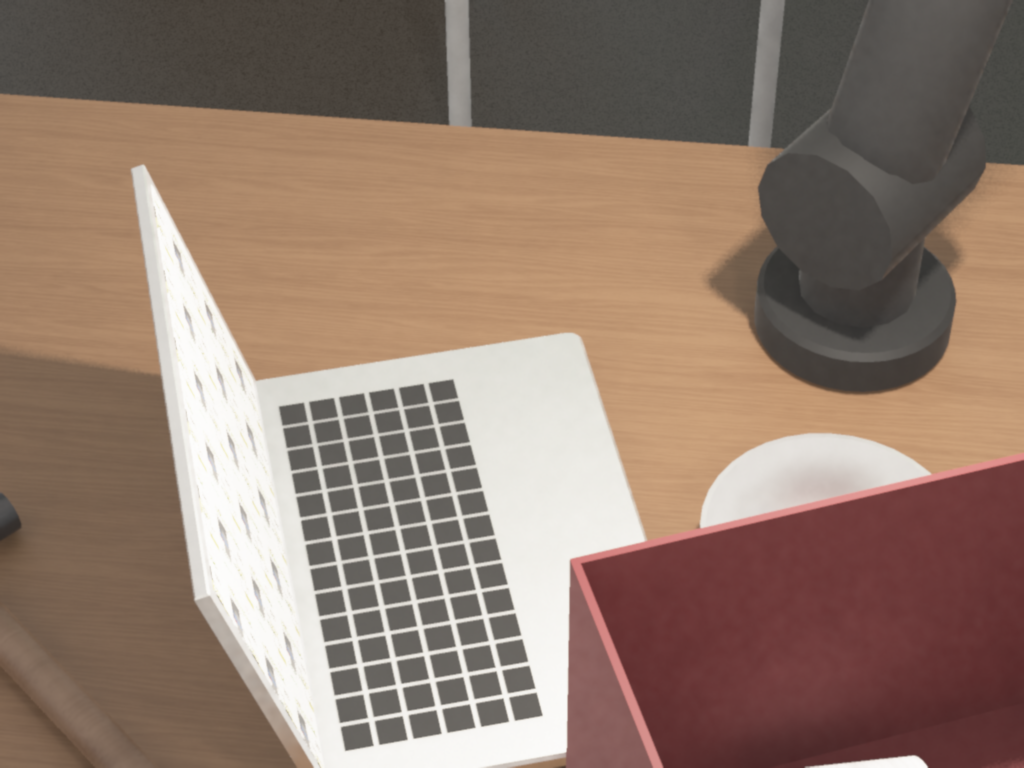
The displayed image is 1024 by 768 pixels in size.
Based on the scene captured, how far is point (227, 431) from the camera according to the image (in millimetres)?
1301

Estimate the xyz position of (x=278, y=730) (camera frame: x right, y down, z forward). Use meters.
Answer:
(-0.120, 0.179, 1.197)

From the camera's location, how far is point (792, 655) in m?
1.199

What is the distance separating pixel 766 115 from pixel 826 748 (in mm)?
1711

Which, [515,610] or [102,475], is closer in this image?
[515,610]

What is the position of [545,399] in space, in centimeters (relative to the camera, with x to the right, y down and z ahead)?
(2.1, 1.0, 145.1)

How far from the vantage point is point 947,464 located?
1428 mm

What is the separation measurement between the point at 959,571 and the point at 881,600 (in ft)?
0.141

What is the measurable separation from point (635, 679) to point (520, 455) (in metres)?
0.273

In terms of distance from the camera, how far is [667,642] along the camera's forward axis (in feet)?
3.802

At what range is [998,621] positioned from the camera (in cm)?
123.3

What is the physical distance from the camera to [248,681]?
116.2 centimetres

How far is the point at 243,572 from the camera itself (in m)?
1.209

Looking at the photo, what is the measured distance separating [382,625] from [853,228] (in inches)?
14.32

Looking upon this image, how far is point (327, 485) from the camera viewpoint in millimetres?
1402

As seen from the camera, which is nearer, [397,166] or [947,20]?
[947,20]

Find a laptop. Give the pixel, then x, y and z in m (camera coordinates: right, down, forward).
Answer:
(387, 530), at (-0.074, 0.087, 1.379)

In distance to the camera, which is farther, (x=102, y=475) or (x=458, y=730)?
(x=102, y=475)
